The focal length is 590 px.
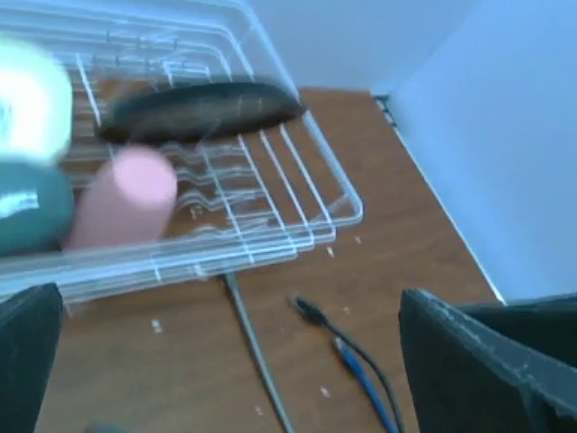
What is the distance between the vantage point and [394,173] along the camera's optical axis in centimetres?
87.8

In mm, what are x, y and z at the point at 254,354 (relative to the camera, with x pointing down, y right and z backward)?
(132, -34, -561)

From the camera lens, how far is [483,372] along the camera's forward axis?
0.10 m

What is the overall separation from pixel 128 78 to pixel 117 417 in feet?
1.26

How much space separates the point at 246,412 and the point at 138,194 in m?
0.23

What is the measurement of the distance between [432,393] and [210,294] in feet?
1.53

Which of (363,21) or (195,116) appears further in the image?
(363,21)

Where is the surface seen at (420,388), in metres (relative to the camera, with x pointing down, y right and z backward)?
(0.038, 0.029, -0.131)

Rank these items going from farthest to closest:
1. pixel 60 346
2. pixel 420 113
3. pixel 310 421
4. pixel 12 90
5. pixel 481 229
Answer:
pixel 420 113, pixel 481 229, pixel 310 421, pixel 12 90, pixel 60 346

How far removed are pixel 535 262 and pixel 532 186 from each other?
0.11 meters

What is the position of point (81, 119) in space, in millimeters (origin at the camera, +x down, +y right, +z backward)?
(-101, -215, -593)

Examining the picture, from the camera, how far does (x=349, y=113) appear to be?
0.90 metres

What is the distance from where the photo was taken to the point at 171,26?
2.139 ft

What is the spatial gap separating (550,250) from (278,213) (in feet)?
1.40

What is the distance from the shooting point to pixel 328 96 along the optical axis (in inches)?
35.36

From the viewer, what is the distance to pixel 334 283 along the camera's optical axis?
676 millimetres

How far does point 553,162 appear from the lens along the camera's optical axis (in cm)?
83.2

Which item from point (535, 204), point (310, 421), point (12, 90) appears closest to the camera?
point (12, 90)

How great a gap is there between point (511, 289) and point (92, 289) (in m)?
0.64

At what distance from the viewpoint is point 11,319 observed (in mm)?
116

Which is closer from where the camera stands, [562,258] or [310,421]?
[310,421]

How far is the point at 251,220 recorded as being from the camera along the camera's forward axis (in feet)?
2.13

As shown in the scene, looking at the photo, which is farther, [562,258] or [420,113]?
[420,113]
